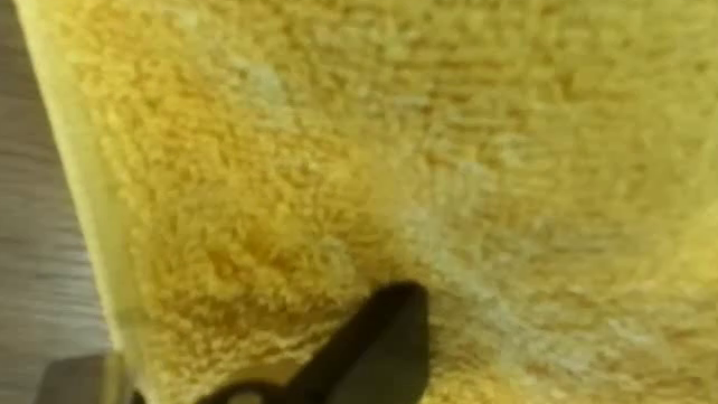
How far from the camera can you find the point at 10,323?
0.156m

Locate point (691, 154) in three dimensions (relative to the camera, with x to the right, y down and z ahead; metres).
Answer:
(0.051, -0.007, 0.120)

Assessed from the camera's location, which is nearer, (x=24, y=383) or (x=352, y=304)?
(x=352, y=304)

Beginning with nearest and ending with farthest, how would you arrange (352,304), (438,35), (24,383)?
(438,35), (352,304), (24,383)

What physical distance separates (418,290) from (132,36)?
5.9 cm

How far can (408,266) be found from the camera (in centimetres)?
13.7

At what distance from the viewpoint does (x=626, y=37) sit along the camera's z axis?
0.111 m

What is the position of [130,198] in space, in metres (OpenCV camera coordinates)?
(-0.035, -0.001, 0.133)

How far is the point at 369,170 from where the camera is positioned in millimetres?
128

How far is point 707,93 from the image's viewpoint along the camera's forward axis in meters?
0.114

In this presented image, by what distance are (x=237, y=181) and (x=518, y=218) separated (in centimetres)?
4.4

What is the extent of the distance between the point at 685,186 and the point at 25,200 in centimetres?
10.4

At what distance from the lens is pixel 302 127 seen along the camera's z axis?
0.125 meters

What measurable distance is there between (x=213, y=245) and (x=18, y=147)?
1.25 inches

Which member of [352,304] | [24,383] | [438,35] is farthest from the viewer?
[24,383]

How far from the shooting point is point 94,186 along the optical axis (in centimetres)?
13.2

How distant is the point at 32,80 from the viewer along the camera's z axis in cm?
12.5

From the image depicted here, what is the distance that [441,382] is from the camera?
0.149 metres

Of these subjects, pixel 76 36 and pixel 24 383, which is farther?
pixel 24 383

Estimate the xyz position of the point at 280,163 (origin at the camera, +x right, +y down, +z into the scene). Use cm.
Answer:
(-1.2, -0.6, 13.0)
